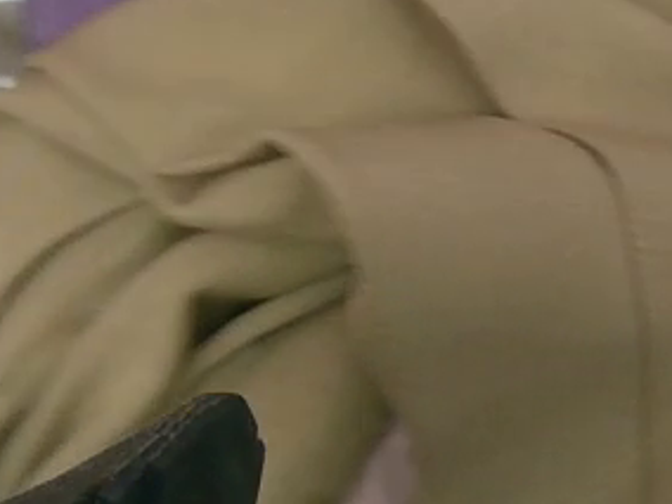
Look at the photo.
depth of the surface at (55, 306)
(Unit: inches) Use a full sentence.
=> Seen from the camera, the surface at (55, 306) lies at a depth of 9.5 inches.
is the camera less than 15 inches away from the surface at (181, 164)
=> Yep.
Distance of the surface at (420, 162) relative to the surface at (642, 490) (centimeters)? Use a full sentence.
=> As the crow flies, the surface at (642, 490) to the surface at (420, 162) is 6.9 centimeters.
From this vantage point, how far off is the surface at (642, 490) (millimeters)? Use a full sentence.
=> The camera is separated from the surface at (642, 490) by 171 millimeters.
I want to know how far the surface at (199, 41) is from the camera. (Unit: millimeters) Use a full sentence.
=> From the lens, the surface at (199, 41) is about 209 millimeters away.
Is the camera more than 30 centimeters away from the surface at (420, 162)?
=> Nope.
